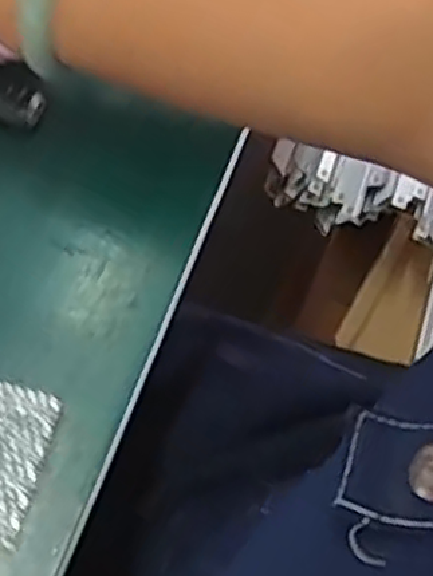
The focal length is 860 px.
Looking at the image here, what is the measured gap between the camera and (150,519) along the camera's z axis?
0.489m

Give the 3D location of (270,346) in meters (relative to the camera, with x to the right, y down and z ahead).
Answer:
(0.031, 0.033, 0.520)

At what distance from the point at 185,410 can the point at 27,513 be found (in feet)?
0.456

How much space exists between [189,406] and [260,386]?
4.1 cm

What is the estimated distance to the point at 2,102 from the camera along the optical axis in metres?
0.436

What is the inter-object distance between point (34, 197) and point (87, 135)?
43mm

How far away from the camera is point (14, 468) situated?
37.8 cm

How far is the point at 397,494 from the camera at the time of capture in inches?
9.05

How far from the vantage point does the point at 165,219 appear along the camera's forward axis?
0.432m

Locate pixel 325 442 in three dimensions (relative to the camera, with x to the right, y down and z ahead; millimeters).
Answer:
(55, 78, 462)

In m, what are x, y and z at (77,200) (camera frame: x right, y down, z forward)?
(-0.071, -0.045, 0.436)

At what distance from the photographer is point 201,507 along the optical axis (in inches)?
18.69

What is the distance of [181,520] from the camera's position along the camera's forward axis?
1.584ft

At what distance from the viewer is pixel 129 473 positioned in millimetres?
491

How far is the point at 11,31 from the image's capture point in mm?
369
